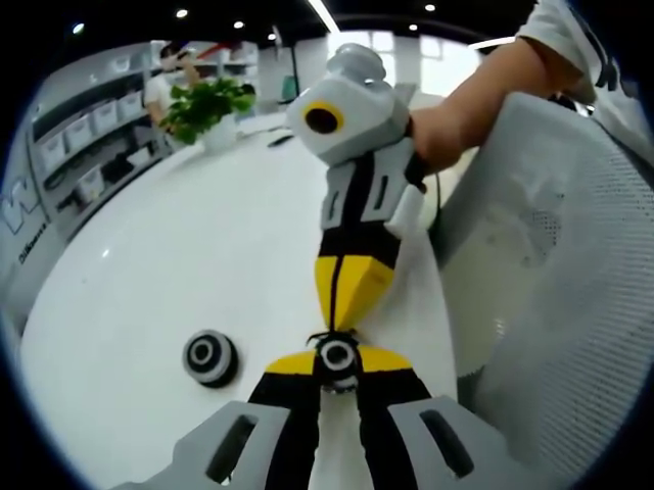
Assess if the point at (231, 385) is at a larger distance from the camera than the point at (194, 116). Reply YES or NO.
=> NO.
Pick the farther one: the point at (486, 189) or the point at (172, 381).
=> point at (486, 189)
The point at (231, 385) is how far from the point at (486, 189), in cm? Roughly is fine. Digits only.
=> 28
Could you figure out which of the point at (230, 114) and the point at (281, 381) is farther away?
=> point at (230, 114)
